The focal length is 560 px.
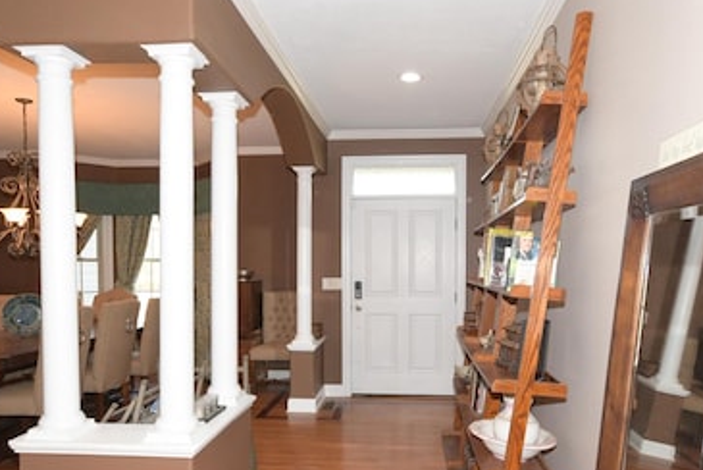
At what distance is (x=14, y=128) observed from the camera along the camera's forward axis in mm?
5804

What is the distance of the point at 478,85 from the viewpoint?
13.7 feet

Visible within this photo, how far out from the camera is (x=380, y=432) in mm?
4382

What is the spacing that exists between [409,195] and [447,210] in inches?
16.3

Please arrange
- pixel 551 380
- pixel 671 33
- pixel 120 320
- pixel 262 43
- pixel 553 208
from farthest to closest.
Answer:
pixel 120 320, pixel 262 43, pixel 551 380, pixel 553 208, pixel 671 33

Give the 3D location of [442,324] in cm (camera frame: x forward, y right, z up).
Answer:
(550, 92, -91)

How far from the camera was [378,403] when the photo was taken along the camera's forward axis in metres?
5.26

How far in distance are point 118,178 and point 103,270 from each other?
120 cm

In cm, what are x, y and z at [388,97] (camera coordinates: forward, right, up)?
(452, 30, 108)

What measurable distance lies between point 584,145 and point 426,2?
1.10m

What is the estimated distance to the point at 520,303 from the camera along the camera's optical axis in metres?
2.96

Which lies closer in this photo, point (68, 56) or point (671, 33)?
point (671, 33)

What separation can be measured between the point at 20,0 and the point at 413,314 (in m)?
4.14

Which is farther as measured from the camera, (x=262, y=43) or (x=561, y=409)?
(x=262, y=43)

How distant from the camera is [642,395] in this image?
1429 mm

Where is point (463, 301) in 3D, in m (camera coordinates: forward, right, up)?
(5.43, 1.12, -0.67)

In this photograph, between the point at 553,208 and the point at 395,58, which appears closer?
the point at 553,208

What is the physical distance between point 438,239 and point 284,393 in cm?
229

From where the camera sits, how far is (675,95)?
1.60 meters

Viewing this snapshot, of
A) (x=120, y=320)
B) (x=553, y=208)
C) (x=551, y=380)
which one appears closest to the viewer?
(x=553, y=208)

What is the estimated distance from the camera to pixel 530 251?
2542mm

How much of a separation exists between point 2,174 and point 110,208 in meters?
1.34

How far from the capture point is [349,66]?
12.6 ft
